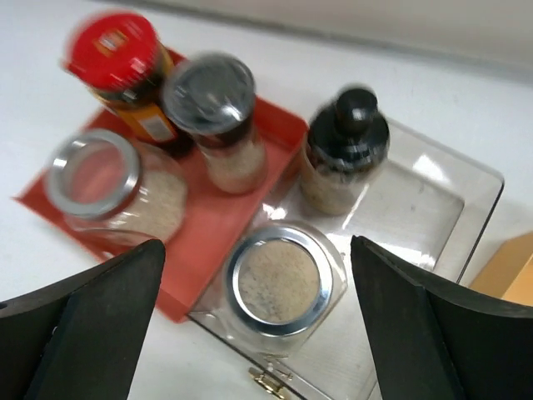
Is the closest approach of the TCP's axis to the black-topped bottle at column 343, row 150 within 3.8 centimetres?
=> No
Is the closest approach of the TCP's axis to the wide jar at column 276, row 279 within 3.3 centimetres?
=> No
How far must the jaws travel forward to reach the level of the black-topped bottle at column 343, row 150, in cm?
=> 8.6 centimetres
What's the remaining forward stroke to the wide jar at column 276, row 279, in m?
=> 0.017 metres
